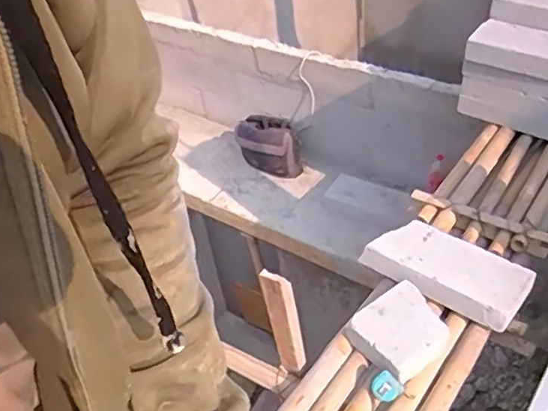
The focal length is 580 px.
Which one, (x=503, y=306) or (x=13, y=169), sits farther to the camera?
(x=503, y=306)

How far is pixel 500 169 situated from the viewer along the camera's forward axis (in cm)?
200.2

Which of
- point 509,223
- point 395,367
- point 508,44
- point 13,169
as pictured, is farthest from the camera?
point 508,44

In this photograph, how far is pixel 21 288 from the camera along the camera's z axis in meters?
0.195

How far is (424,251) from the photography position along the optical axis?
1.645 m

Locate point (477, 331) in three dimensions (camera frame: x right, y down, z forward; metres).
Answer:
(0.541, 0.333, 1.509)

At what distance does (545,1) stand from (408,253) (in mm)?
1110

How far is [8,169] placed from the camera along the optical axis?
0.535 feet

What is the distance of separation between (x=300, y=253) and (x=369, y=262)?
106.7 cm

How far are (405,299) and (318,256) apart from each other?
1217 millimetres

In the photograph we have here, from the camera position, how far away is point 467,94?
7.033 ft

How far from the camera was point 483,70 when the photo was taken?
6.502ft

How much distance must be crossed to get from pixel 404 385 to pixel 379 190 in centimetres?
163.4

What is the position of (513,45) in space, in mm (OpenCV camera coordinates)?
(840, -562, 2008)

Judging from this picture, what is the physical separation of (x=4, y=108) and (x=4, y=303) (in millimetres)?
85

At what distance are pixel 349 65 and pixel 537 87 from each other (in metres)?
1.065

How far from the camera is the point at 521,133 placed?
2.094m

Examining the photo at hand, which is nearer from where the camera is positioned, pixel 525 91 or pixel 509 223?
pixel 509 223

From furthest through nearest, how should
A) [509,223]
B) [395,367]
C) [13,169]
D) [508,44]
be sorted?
[508,44] > [509,223] > [395,367] > [13,169]

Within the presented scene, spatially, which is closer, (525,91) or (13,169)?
(13,169)

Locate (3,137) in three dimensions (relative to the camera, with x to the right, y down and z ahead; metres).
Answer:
(-0.070, -0.018, 0.158)

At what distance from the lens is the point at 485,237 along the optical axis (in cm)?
176.2

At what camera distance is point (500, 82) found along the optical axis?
198.5cm
